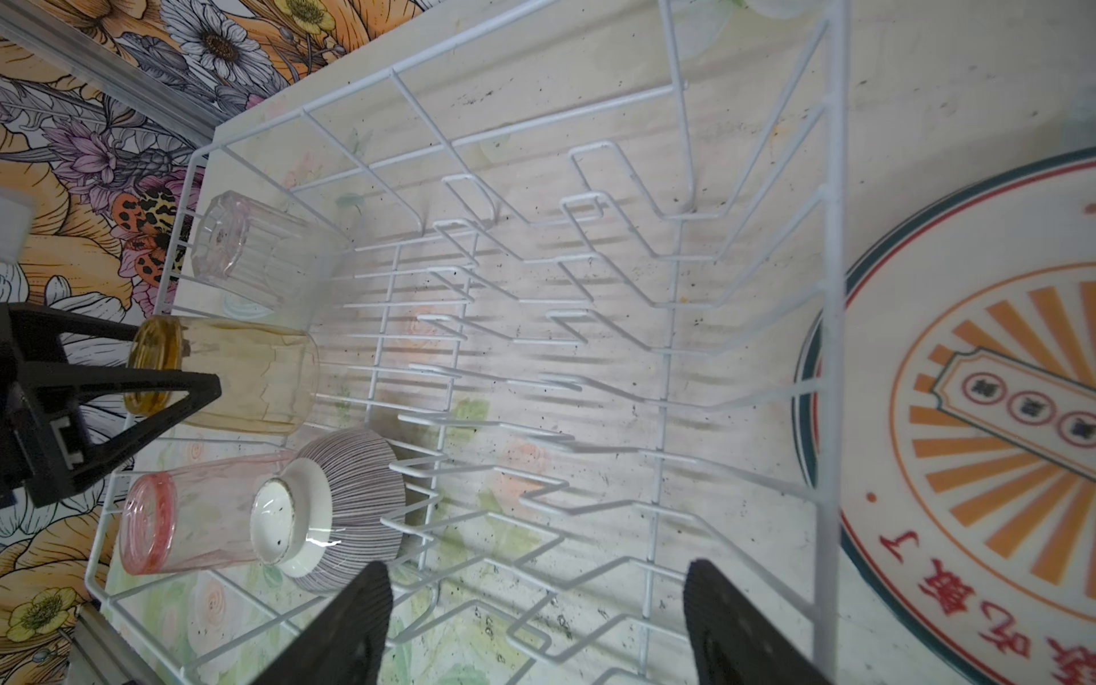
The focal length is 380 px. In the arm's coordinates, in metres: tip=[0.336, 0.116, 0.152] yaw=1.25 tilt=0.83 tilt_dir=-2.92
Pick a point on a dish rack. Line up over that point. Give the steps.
Dish rack: pixel (675, 493)
Going straight down, the gripper lands at: (649, 512)
Error right in the image ≈ 0.011 m
Error up in the image ≈ 0.008 m
Image right, in the arm's axes = (cos(yaw), sin(yaw)) = (cos(1.25), sin(1.25)) = (0.315, 0.949)
Image up, in the arm's axes = (-sin(yaw), cos(yaw)) = (-0.949, 0.315)
Move = error right * image right + error up * image up = 0.011 * (0.315, 0.949) + 0.008 * (-0.949, 0.315) = (-0.004, 0.013) m
New position = tip + move = (0.336, 0.116) + (-0.004, 0.013) = (0.332, 0.129) m
Length of the move = sqrt((-0.004)^2 + 0.013^2) = 0.014 m
Lined up to begin with (within 0.02 m)? 0.014 < 0.02, so yes
